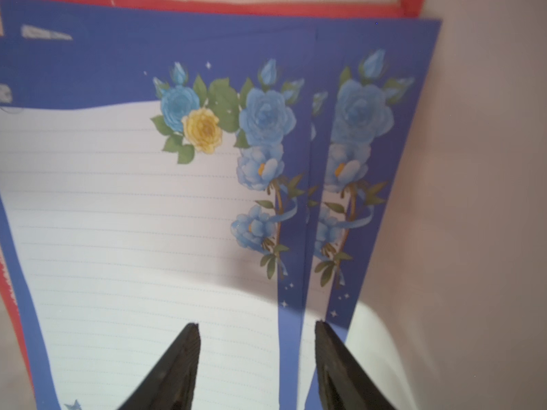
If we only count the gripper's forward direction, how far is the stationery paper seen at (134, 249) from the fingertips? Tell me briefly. 1.4 inches from the fingertips.
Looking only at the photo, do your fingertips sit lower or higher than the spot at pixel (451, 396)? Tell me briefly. In the photo, the fingertips appear higher than the spot at pixel (451, 396).
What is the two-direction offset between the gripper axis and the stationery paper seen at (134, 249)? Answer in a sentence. Move 2.7 inches to the left and 0.5 inches up.
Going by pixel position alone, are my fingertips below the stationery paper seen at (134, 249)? Yes.
